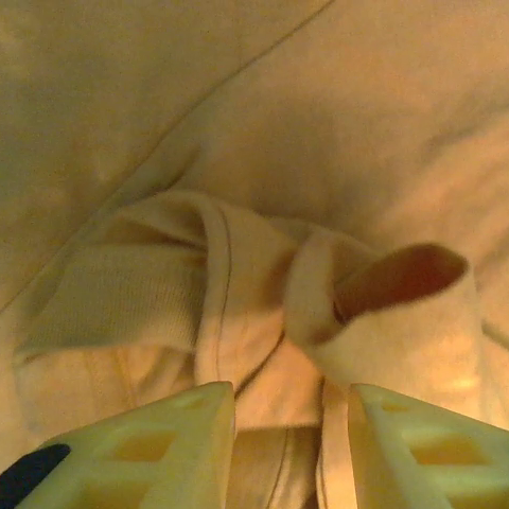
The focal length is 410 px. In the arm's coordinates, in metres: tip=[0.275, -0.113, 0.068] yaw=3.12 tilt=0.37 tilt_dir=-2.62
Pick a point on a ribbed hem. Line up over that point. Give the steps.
Ribbed hem: pixel (145, 299)
Spot straight below the gripper: (260, 346)
Gap right in the picture ~ -0.029 m
Gap up in the picture ~ 0.018 m
Picture right, in the arm's axes = (cos(yaw), sin(yaw)) = (cos(3.12), sin(3.12)) = (-1.000, 0.022)
Picture up, in the arm's axes = (-sin(yaw), cos(yaw)) = (-0.022, -1.000)
Move = gap right * picture right + gap up * picture up = -0.029 * (-1.000, 0.022) + 0.018 * (-0.022, -1.000) = (0.029, -0.019) m
Target = tip + move = (0.275, -0.113) + (0.029, -0.019) = (0.304, -0.132) m
Length of the move = sqrt(0.029**2 + (-0.019)**2) = 0.035 m
Already lined up (within 0.02 m)? 0.035 >= 0.02, so no
